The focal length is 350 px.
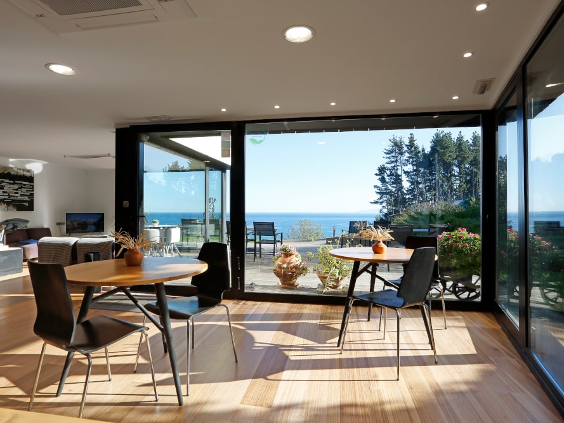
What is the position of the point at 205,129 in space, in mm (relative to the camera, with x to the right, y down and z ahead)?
(-1028, -1095, 4734)

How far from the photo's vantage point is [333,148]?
4.48 m

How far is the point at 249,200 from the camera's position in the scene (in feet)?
15.4

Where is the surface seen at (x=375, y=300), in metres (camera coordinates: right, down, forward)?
(0.71, 0.67, 2.68)

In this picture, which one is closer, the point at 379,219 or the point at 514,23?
the point at 514,23

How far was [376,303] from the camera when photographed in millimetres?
2651

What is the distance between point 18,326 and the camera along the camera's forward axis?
11.4ft

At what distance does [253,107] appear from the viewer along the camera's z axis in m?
4.13

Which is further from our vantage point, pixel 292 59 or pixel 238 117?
pixel 238 117

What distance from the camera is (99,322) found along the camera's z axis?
217 centimetres

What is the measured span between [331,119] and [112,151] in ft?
16.0

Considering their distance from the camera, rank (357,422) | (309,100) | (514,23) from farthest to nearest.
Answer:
(309,100)
(514,23)
(357,422)

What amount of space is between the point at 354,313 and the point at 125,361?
240 centimetres

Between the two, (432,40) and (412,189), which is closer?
(432,40)

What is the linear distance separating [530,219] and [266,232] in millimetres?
2871

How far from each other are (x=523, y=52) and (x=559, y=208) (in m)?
1.35

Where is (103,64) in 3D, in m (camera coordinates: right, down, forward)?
(-1.46, -1.20, 2.88)

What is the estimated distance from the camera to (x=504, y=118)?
141 inches

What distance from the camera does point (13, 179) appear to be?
8.05 m

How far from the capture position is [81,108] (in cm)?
414

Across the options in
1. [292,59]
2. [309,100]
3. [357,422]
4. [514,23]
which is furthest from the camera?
[309,100]

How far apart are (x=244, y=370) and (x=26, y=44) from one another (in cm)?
282

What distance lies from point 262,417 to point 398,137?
3.48 meters
